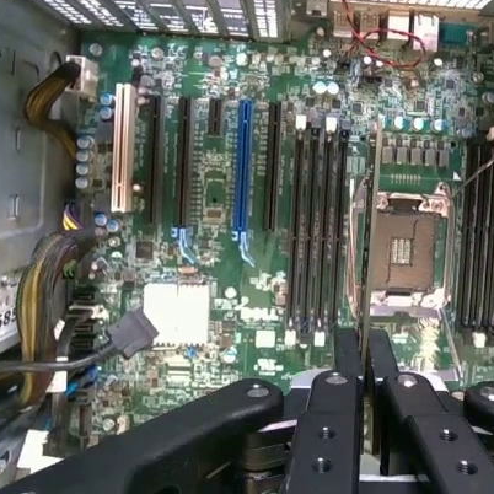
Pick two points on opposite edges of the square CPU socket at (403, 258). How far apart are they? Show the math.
Real size ≈ 5.6 cm
Endpoints: (402, 290), (406, 214)
Apparent size = √((406 - 402)² + (290 - 214)²) = 76 px
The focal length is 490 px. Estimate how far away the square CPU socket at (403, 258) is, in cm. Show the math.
Distance from the camera = focal length × real size / apparent size = 490 × 5.6 / 76 = 36.1 cm
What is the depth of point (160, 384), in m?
0.341
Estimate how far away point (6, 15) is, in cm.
25.9
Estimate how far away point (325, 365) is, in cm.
34.9
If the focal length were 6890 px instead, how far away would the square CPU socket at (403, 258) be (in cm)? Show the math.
Distance from the camera = focal length × real size / apparent size = 6890 × 5.6 / 76 = 507.7 cm
